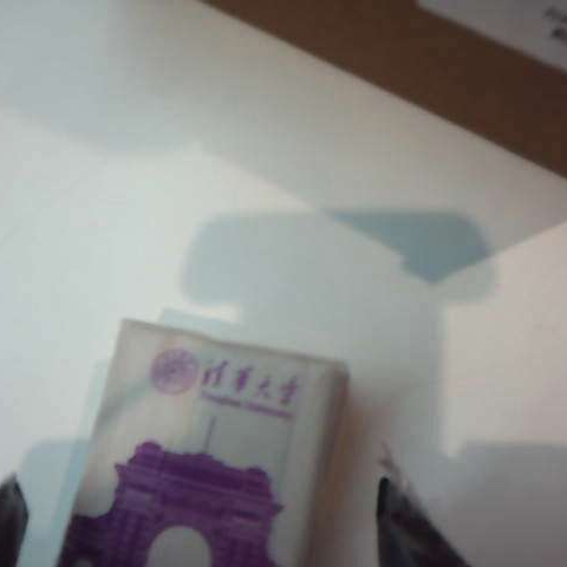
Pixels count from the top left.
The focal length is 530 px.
Operator: How far forward must the end effector still travel before its fingertips come level with the pack at (216, 462)?
Robot: approx. 1.3 cm
